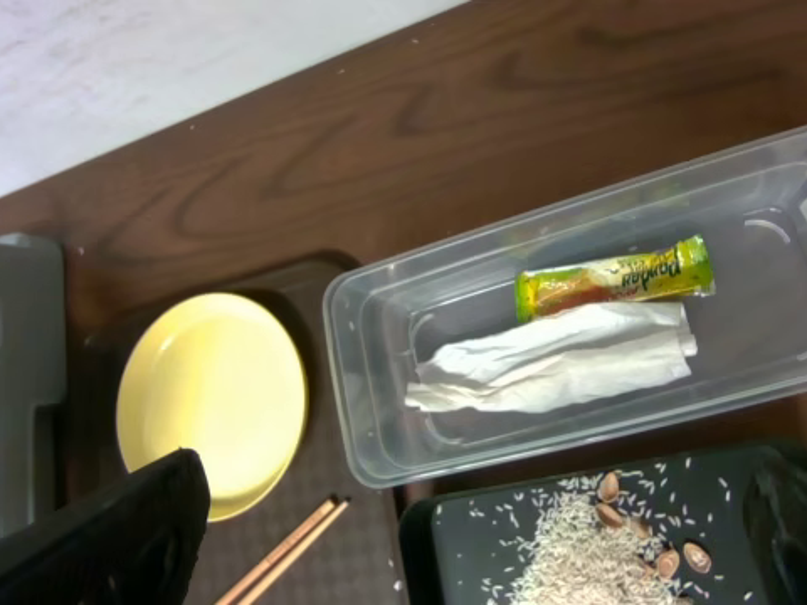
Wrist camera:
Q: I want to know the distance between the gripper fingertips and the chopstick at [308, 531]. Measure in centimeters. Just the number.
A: 38.3
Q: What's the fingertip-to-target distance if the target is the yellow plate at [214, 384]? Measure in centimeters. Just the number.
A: 43.9
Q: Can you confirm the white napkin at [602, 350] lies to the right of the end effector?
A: yes
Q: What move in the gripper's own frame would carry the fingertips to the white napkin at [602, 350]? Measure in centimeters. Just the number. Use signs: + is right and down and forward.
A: [8.6, 10.8, 24.2]
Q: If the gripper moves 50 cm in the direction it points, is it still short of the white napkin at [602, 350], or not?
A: no
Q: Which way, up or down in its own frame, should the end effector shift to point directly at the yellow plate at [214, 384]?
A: down
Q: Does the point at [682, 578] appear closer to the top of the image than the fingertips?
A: no
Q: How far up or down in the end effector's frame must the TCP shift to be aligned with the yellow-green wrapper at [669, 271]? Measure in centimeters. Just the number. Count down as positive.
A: 6.2
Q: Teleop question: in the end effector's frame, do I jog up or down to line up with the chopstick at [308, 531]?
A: down
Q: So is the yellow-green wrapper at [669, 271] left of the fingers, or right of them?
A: right
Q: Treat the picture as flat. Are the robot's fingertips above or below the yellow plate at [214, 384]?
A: below
